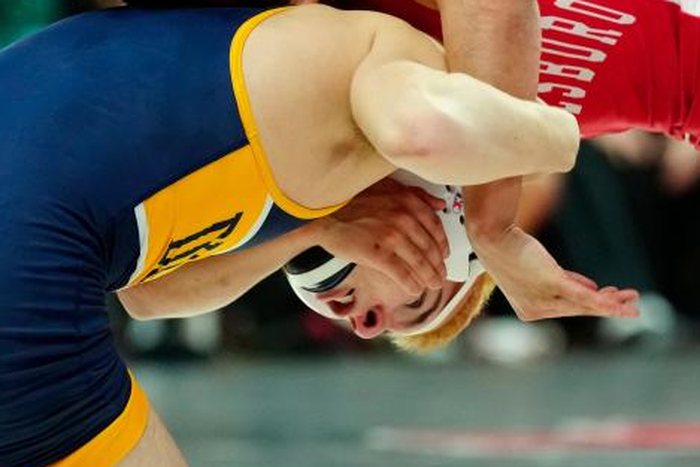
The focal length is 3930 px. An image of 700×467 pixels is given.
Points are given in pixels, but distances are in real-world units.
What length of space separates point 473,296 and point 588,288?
58 centimetres

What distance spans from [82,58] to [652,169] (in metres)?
12.6

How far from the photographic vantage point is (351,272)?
5.49m

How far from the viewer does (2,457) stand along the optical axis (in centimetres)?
453

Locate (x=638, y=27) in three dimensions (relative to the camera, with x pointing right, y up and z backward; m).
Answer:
(0.43, 0.31, -5.85)

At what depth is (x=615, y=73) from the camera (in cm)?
588

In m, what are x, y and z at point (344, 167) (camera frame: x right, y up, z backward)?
(-0.01, 0.08, -4.85)

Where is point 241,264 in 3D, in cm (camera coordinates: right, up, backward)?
(-15, -4, -531)

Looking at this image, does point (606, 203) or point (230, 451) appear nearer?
point (230, 451)

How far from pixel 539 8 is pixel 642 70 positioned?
0.91ft

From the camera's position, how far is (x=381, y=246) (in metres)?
5.26

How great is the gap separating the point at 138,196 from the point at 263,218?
0.35 m

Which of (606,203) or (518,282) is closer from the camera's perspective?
(518,282)

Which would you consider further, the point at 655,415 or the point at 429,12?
the point at 655,415

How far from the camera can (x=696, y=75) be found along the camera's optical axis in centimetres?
590

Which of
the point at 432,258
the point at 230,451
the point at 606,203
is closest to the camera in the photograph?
the point at 432,258

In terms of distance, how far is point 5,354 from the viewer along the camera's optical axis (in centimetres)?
438

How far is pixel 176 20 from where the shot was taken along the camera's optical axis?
4814mm

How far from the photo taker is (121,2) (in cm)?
534

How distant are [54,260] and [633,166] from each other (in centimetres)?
1263

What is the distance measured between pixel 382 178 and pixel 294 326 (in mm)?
10492

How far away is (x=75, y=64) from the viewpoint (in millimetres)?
4643

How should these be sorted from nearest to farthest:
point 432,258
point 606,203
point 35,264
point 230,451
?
point 35,264
point 432,258
point 230,451
point 606,203
